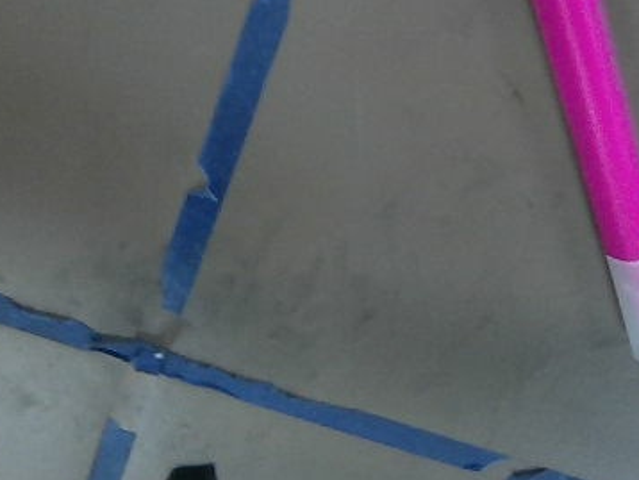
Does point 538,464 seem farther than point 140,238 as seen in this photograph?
Yes

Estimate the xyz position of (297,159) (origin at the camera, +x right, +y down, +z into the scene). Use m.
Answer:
(-0.006, -0.021, 0.220)

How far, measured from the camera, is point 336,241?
230mm

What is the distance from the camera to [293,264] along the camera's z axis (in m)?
0.23

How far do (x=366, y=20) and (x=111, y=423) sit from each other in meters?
0.15

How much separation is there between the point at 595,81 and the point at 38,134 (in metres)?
0.14

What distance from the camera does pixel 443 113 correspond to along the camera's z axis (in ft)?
0.69

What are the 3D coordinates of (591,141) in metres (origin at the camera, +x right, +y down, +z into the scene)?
(0.068, -0.024, 0.200)

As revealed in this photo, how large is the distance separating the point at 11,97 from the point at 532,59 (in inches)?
5.25

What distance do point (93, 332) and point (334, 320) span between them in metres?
0.07

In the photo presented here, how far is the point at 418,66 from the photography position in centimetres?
20.5

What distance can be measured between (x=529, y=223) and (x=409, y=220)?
3.3 cm

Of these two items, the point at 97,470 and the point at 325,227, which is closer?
the point at 325,227

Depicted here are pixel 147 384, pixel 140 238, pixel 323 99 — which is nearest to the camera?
pixel 323 99

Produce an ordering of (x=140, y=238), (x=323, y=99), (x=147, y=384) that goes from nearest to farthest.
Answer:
(x=323, y=99)
(x=140, y=238)
(x=147, y=384)

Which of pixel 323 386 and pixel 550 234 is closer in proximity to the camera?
pixel 550 234

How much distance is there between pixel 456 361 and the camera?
24.4 cm

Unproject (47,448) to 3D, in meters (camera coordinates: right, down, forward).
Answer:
(-0.083, 0.064, 0.272)

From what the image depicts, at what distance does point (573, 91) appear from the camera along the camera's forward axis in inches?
7.70

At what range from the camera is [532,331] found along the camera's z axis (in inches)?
9.35

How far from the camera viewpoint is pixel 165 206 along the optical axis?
23.0cm

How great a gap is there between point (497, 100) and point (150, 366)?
0.13m

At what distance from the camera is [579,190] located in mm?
216
